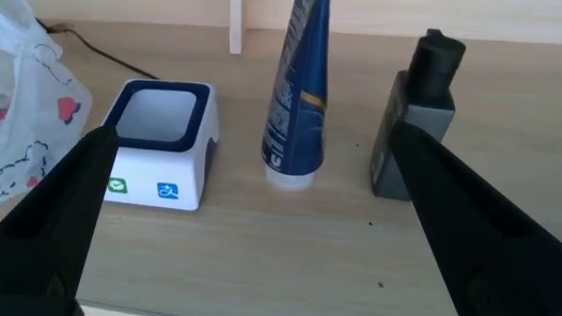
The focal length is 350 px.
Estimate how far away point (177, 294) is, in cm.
24.4
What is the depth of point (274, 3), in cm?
51.6
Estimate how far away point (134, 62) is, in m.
0.508
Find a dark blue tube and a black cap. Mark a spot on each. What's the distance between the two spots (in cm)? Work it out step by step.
Dark blue tube: at (294, 127), depth ≈ 25.6 cm
Black cap: at (437, 58), depth ≈ 23.9 cm
Offset across the image ≈ 10.7 cm
Depth offset = 25.6 − 23.9 = 1.7 cm
Straight-line distance = √(offset across the image² + depth offset²) = √(10.7² + 1.7²) = 10.8 cm
